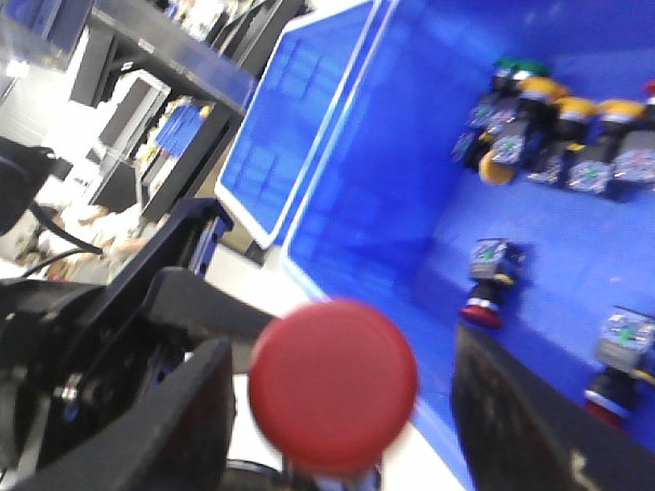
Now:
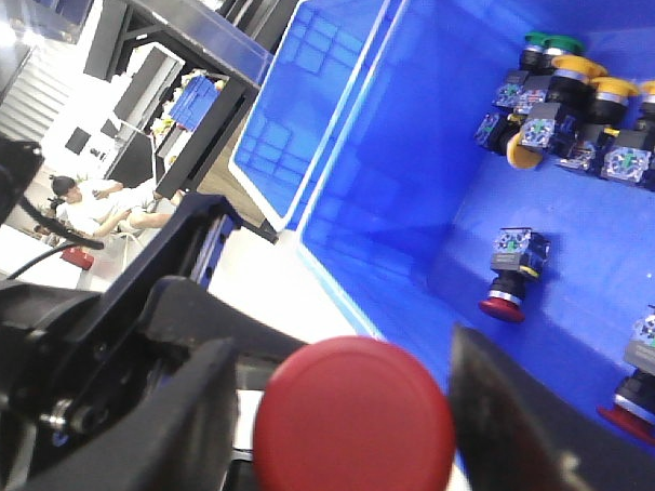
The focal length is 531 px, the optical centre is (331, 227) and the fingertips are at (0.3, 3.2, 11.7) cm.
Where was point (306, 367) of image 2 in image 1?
[295, 326]
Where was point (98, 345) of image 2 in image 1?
[104, 329]
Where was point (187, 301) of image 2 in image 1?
[186, 288]
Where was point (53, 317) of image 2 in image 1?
[64, 304]
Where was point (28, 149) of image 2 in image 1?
[43, 154]
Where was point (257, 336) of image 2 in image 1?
[250, 318]
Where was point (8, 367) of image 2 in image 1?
[24, 345]
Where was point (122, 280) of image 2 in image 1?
[124, 274]
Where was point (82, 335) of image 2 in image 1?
[91, 319]
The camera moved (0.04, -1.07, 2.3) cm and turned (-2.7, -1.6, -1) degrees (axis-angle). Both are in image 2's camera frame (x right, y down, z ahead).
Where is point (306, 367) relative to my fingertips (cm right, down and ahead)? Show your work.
Same point in image 1: (295, 326)
Lens distortion: small
With the camera's turn undone = (295, 326) rotated by (2.7, 1.6, 1) degrees = (309, 300)
Shift in y = 300 - 367 = -67 px
Pixels from centre = 300 - 227 = 73 px
Depth = (focal length * move down - pixels from centre * move ahead) / shift = (531 * (-1.07) - 73 * 2.3) / (-67) = (-568.17 - 167.9) / (-67) = -736.07 / (-67) = 11.0 cm
Right of the camera = (x - centre x) * depth / focal length = (306 - 331) * 11.0 / 531 = -0.5 cm
Down from the camera = (y - centre y) * depth / focal length = (367 - 227) * 11.0 / 531 = 2.9 cm
From the fingertips = (right, down, depth) - fingertips = (-0.5, 2.9, 11.0) - (0.3, 3.2, 11.7) = (-0.8, -0.3, -0.7) cm
Would closing now pinch that exact spot? yes
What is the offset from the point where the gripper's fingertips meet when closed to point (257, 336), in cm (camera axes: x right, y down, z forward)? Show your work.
Same point in image 1: (250, 318)
Lens distortion: small
With the camera's turn undone = (250, 318) rotated by (2.7, 1.6, 1) degrees = (264, 291)
Shift in y = 291 - 336 = -45 px
Pixels from centre = 291 - 227 = 64 px
Depth = (focal length * move down - pixels from centre * move ahead) / shift = (531 * (-1.07) - 64 * 2.3) / (-45) = (-568.17 - 147.2) / (-45) = -715.37 / (-45) = 15.9 cm
Right of the camera = (x - centre x) * depth / focal length = (257 - 331) * 15.9 / 531 = -2.2 cm
Down from the camera = (y - centre y) * depth / focal length = (336 - 227) * 15.9 / 531 = 3.3 cm
From the fingertips = (right, down, depth) - fingertips = (-2.2, 3.3, 15.9) - (0.3, 3.2, 11.7) = (-2.5, 0.1, 4.2) cm
Would closing now pinch that exact spot? no
